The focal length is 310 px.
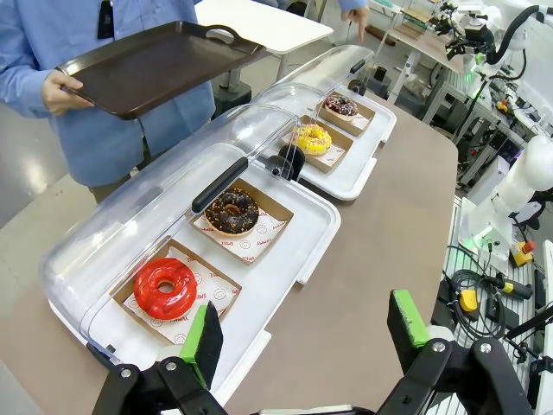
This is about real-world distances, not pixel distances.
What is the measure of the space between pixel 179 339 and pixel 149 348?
0.045 m

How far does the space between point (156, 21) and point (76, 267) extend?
0.485 metres

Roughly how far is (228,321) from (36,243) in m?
1.386

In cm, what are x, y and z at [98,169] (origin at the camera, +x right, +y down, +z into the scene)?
(-36.2, -8.6, 56.4)

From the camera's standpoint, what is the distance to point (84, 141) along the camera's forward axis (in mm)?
505

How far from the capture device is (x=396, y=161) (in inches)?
30.41

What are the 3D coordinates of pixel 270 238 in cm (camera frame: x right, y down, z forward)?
(-1.0, 4.5, 53.5)

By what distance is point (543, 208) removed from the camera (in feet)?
5.506

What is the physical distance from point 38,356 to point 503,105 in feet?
9.202

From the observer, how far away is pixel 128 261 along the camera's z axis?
0.285m

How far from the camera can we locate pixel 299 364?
42.1 cm

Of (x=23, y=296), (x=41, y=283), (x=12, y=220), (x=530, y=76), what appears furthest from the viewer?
(x=530, y=76)

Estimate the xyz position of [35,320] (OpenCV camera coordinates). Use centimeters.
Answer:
(-36.5, 16.5, 35.5)

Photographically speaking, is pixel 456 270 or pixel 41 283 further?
pixel 456 270

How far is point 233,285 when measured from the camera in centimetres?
44.9

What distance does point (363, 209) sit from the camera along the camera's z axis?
0.637m

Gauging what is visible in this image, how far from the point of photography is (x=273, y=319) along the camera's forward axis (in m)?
0.456

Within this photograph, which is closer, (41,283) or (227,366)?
(41,283)

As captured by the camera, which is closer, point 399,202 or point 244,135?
point 244,135

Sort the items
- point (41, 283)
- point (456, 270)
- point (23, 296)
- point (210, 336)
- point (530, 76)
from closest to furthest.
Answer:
point (210, 336) < point (41, 283) < point (23, 296) < point (456, 270) < point (530, 76)

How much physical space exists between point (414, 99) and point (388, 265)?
2.305 m

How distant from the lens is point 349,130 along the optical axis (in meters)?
0.784

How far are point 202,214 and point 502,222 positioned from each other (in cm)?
85.0
